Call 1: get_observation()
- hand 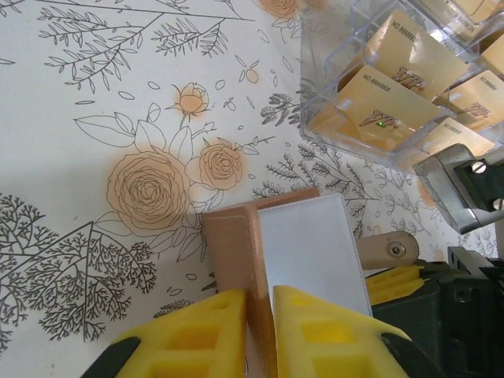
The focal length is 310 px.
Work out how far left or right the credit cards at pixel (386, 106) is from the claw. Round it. 0.09m right
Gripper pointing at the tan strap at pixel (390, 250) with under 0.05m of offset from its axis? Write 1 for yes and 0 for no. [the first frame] 0
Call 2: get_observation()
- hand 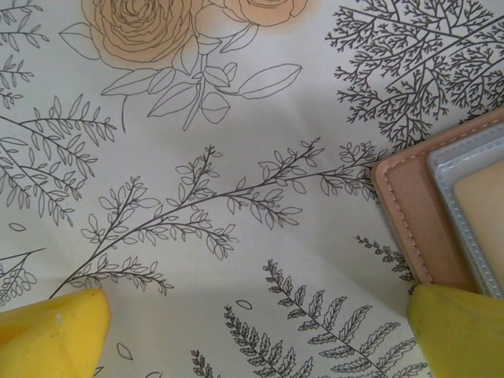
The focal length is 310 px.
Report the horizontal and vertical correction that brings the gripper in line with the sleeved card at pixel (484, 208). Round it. 0.07m right, then 0.03m up
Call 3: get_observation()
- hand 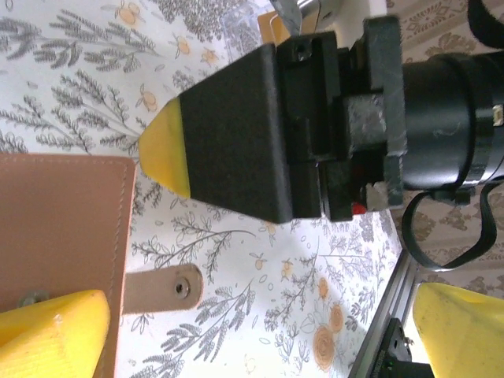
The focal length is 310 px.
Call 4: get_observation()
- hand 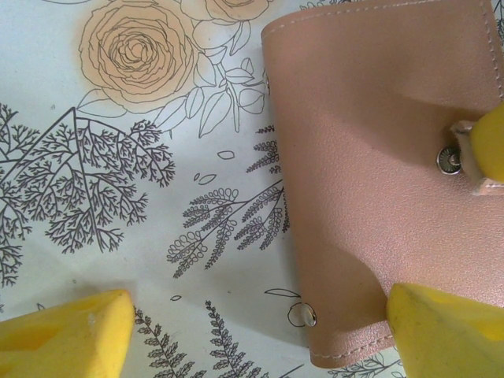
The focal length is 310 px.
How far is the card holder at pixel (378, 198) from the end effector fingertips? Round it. 0.05m
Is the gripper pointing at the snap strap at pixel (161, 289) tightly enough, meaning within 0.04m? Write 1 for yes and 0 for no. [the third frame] 0
